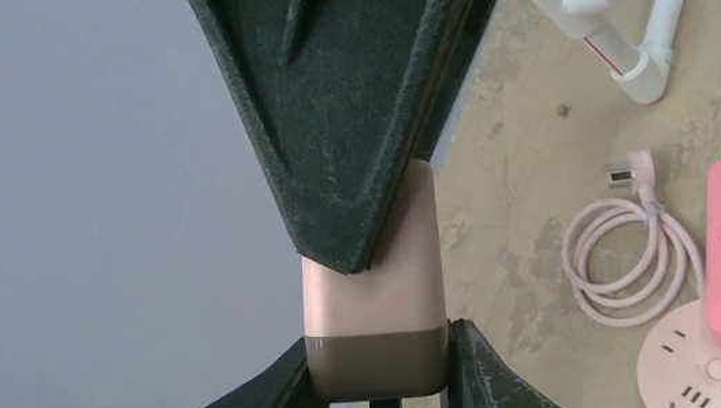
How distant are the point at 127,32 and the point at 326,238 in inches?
20.17

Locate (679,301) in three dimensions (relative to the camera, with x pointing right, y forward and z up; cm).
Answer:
(23.5, 40.5, -7.2)

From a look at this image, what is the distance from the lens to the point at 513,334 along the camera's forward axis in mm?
512

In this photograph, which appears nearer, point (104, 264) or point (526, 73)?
point (104, 264)

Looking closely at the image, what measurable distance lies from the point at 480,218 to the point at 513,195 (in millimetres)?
45

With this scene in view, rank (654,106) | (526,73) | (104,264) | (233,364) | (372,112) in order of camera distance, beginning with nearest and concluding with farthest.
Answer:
(372,112) → (654,106) → (104,264) → (233,364) → (526,73)

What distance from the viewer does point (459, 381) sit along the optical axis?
0.112 meters

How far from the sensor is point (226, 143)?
0.600m

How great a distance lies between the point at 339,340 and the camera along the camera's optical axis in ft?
0.367

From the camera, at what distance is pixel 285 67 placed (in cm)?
10.1

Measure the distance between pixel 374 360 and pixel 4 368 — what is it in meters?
0.499

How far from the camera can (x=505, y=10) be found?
2.381 ft

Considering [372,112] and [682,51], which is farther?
[682,51]

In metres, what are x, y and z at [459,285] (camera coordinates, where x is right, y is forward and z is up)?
(0.102, 0.593, -0.084)

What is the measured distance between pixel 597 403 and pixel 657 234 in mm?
137

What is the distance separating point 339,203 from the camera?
0.341 ft

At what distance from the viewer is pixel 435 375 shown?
0.112 meters

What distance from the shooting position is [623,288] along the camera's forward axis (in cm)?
44.4

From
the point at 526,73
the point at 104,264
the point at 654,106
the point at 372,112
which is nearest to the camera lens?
the point at 372,112

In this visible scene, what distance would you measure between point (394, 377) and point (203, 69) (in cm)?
52.7

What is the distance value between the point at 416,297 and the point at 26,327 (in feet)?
1.636

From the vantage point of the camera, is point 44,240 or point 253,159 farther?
point 253,159

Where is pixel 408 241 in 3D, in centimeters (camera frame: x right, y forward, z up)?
(1.0, 11.4, -0.7)
